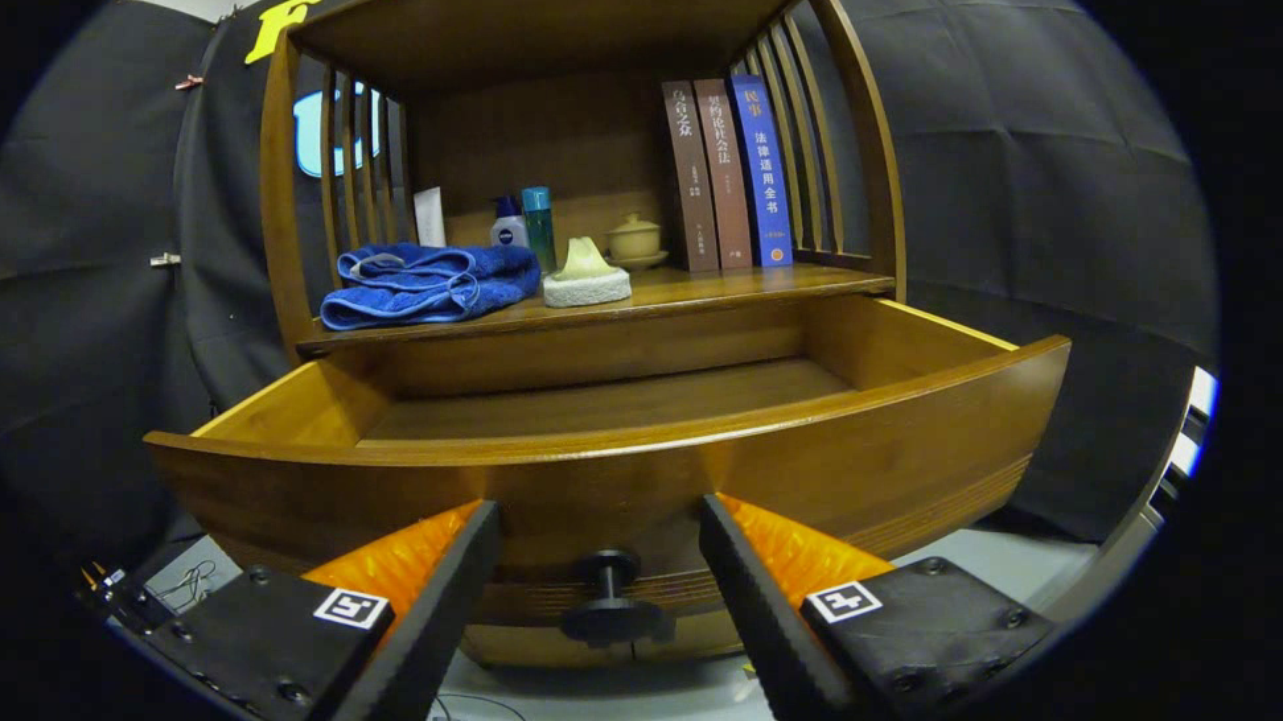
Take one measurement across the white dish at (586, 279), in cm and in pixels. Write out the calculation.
True span ≈ 6.1 cm
Opposite edges: (548, 275), (619, 267)
Apparent span = √((619 - 548)² + (275 - 267)²) = 71 px
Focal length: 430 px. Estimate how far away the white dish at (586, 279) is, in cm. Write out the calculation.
Distance from the camera = focal length · true span / apparent span = 430 · 6.1 / 71 = 36.9 cm
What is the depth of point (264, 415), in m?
0.234
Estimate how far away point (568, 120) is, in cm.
59.8
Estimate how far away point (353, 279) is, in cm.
37.1
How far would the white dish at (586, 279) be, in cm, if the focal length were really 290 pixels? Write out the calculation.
Distance from the camera = focal length · true span / apparent span = 290 · 6.1 / 71 = 24.9 cm
